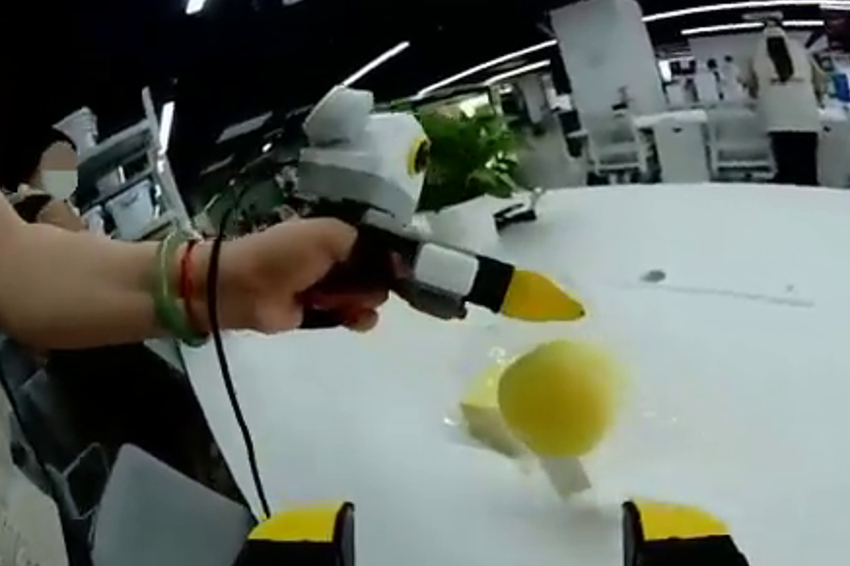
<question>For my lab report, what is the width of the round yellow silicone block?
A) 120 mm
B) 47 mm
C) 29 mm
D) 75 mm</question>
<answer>D</answer>
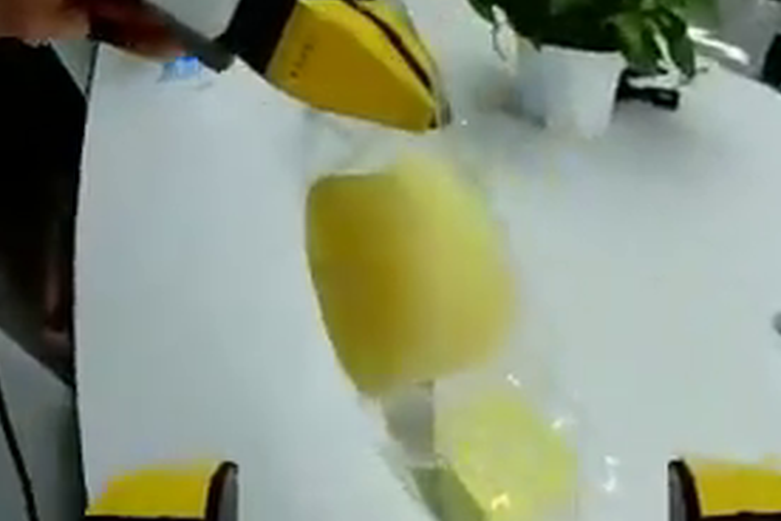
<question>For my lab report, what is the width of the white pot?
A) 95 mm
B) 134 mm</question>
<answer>B</answer>
